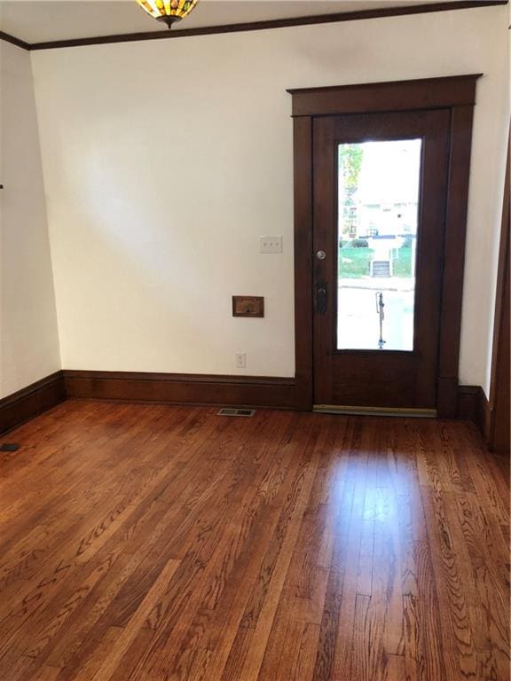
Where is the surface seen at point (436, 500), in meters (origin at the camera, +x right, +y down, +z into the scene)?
(0.92, 0.81, 2.75)

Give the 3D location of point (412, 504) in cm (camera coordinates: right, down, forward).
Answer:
(79, 82, 272)

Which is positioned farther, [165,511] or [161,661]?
[165,511]

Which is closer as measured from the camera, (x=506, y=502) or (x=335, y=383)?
(x=506, y=502)

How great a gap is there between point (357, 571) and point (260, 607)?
45cm

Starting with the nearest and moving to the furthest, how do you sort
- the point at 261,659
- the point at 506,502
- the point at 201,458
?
the point at 261,659 < the point at 506,502 < the point at 201,458

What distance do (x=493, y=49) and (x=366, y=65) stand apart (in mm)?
748

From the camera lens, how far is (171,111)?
3.78m

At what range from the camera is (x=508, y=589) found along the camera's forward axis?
6.88 ft

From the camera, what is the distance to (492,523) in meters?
2.53

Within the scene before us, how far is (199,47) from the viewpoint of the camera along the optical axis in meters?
3.64

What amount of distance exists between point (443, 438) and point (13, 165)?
3.44 meters

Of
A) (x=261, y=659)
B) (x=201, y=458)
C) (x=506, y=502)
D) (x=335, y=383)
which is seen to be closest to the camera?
(x=261, y=659)

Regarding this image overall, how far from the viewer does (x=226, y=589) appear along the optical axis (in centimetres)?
214

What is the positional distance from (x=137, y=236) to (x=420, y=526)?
2.77m

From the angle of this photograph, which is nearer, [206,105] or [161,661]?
[161,661]

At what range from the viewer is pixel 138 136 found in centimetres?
387

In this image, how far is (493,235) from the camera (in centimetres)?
345

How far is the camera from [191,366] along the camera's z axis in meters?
4.18

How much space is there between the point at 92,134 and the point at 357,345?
8.05 feet

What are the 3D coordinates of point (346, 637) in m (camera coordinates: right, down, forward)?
(0.32, 1.03, 1.88)

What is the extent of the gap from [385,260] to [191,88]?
1.77 meters

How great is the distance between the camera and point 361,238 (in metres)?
3.70
